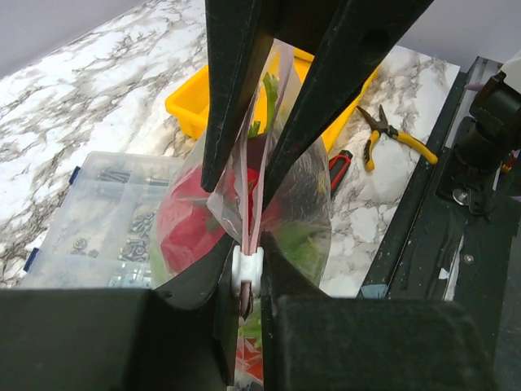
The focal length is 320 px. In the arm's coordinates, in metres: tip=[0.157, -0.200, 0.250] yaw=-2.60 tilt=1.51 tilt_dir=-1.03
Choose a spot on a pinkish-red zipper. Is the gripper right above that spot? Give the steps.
Pinkish-red zipper: pixel (246, 208)
Spot straight below the gripper: (249, 239)
Offset right in the picture ≈ -0.001 m
Offset up in the picture ≈ -0.001 m
Picture right, in the arm's axes = (cos(yaw), sin(yaw)) = (cos(-2.60), sin(-2.60)) = (-0.857, -0.516)
Picture up, in the arm's axes = (-sin(yaw), cos(yaw)) = (0.516, -0.857)
Move = offset right × picture right + offset up × picture up = -0.001 × (-0.857, -0.516) + (-0.001) × (0.516, -0.857) = (0.000, 0.001) m
New position = tip + move = (0.157, -0.200) + (0.000, 0.001) = (0.157, -0.199) m
Length of the move = √(0.000² + 0.001²) = 0.001 m
Lined up (within 0.02 m)? 0.001 < 0.02, so yes
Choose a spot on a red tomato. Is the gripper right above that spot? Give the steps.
Red tomato: pixel (183, 220)
Spot straight below the gripper: (249, 239)
Offset right in the picture ≈ -0.035 m
Offset up in the picture ≈ 0.019 m
Picture right, in the arm's axes = (cos(yaw), sin(yaw)) = (cos(-2.60), sin(-2.60)) = (-0.857, -0.516)
Picture up, in the arm's axes = (-sin(yaw), cos(yaw)) = (0.516, -0.857)
Move = offset right × picture right + offset up × picture up = -0.035 × (-0.857, -0.516) + 0.019 × (0.516, -0.857) = (0.040, 0.002) m
New position = tip + move = (0.157, -0.200) + (0.040, 0.002) = (0.197, -0.198) m
Length of the move = √(0.040² + 0.002²) = 0.040 m
Lined up (within 0.02 m)? 0.040 ≥ 0.02, so no
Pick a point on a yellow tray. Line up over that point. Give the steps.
Yellow tray: pixel (186, 106)
Spot straight below the gripper: (249, 239)
Offset right in the picture ≈ -0.107 m
Offset up in the picture ≈ 0.336 m
Picture right, in the arm's axes = (cos(yaw), sin(yaw)) = (cos(-2.60), sin(-2.60)) = (-0.857, -0.516)
Picture up, in the arm's axes = (-sin(yaw), cos(yaw)) = (0.516, -0.857)
Move = offset right × picture right + offset up × picture up = -0.107 × (-0.857, -0.516) + 0.336 × (0.516, -0.857) = (0.265, -0.233) m
New position = tip + move = (0.157, -0.200) + (0.265, -0.233) = (0.422, -0.433) m
Length of the move = √(0.265² + (-0.233)²) = 0.353 m
Already lined up (within 0.02 m)? 0.353 ≥ 0.02, so no
